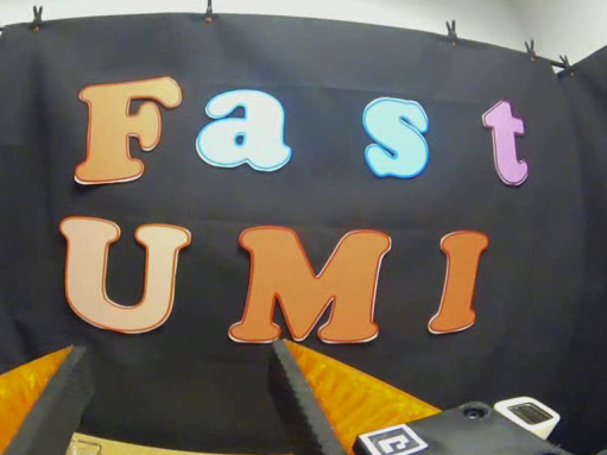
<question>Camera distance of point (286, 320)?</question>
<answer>838 mm</answer>
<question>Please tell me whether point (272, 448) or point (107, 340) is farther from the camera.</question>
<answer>point (272, 448)</answer>
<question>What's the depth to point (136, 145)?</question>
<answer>754 mm</answer>
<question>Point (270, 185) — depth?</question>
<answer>832 mm</answer>
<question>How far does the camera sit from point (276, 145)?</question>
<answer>831 mm</answer>
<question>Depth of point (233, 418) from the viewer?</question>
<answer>820 mm</answer>
